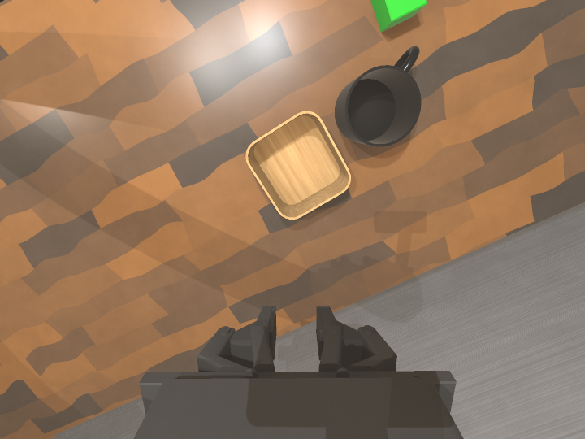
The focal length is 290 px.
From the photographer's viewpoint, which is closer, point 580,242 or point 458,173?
point 458,173

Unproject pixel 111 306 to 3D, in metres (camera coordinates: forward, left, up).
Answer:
(0.483, 0.297, -0.143)

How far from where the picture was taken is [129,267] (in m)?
0.46

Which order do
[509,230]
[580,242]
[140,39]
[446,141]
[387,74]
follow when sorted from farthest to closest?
[580,242], [509,230], [446,141], [140,39], [387,74]

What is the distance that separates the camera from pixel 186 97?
1.279ft

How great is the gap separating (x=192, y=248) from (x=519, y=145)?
50.0 cm

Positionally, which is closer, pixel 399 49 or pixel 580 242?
pixel 399 49

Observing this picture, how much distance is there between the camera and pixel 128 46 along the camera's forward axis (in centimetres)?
37.1

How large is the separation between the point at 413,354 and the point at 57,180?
28.14 inches

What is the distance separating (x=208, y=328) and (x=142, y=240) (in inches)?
7.15

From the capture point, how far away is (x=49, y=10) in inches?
14.10

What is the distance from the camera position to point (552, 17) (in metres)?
0.37

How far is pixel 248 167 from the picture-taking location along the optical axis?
1.374 ft

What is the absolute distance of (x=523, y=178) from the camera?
0.43 metres

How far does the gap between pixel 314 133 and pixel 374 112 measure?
85 mm

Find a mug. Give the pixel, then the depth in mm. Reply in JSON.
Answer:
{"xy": [380, 103], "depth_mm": 392}

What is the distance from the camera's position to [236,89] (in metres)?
0.39

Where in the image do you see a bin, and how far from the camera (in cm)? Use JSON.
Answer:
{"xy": [298, 165], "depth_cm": 41.6}

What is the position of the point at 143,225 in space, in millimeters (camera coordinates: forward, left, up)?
(442, 224, -9)
